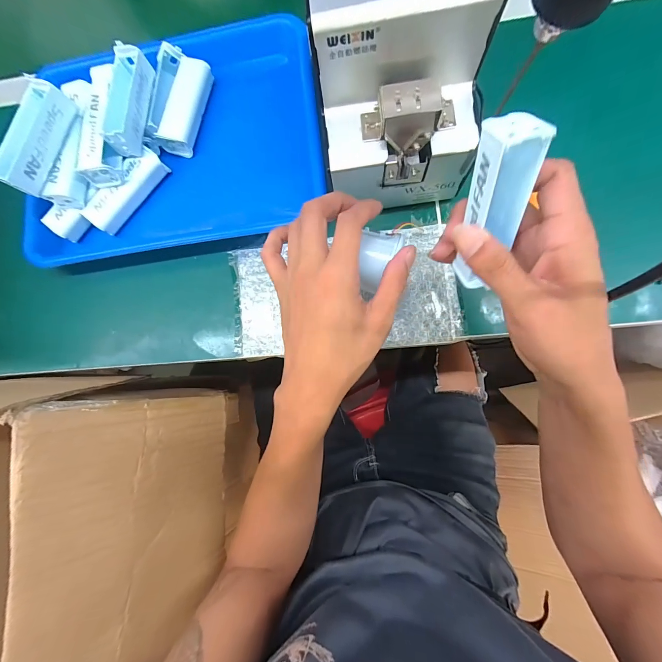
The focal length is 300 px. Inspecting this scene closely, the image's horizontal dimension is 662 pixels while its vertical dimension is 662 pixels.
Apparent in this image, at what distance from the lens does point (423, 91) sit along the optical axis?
0.735 feet

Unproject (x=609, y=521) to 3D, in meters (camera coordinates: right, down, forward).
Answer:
(0.224, 0.153, 0.245)

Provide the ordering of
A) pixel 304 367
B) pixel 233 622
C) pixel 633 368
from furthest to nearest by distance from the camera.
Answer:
pixel 633 368
pixel 233 622
pixel 304 367

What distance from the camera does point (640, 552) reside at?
0.24m

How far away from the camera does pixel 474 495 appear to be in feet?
1.40

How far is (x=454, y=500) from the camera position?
0.41 m

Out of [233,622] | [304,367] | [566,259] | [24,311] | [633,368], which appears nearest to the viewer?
[566,259]

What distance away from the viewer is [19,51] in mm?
712

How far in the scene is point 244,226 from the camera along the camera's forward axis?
46.8 centimetres

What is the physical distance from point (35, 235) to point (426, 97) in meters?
0.41

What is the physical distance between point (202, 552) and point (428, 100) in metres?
0.45

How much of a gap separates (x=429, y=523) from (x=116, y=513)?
334 mm

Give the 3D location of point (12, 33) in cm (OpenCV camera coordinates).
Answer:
(-72.1, -67.3, 68.9)

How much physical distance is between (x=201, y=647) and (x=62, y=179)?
17.16 inches

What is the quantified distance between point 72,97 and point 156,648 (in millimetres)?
559

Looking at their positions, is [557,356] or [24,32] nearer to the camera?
[557,356]

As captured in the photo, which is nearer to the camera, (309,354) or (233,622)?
(309,354)

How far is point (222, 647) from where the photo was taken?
0.23 metres

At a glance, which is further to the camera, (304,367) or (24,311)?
(24,311)

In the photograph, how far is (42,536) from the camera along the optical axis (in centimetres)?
22.2

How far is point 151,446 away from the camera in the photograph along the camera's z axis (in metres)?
0.28

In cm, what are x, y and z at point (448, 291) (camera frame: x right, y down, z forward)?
(11.8, -3.9, 30.5)

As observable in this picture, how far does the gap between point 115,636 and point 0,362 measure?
35.3cm
